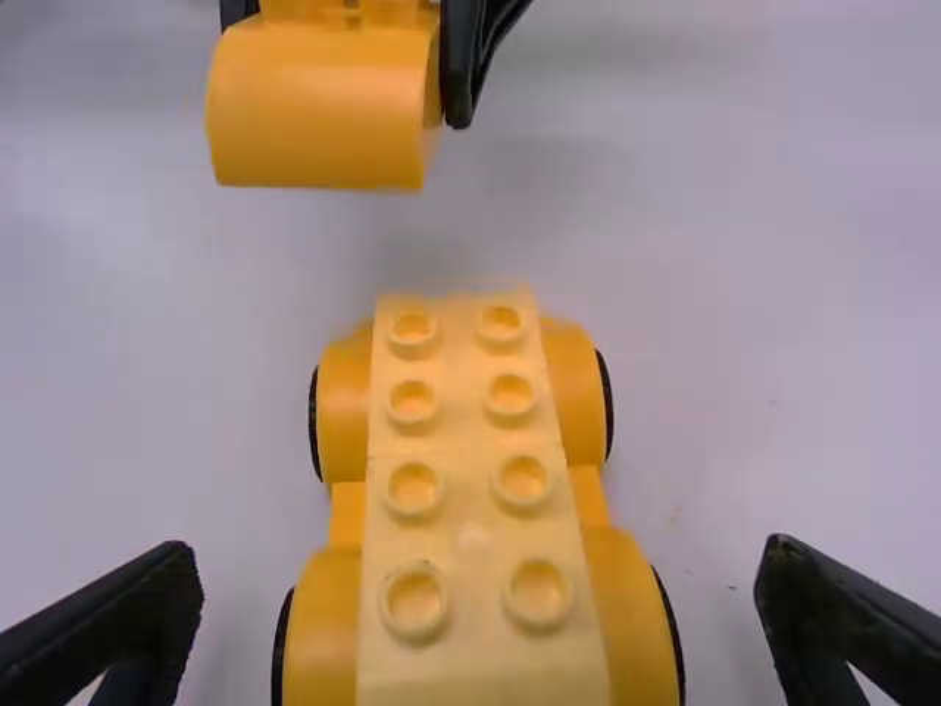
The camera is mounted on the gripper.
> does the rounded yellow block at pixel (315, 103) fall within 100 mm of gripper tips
Yep
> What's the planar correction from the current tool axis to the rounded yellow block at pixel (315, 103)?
Left: 23 mm, up: 70 mm
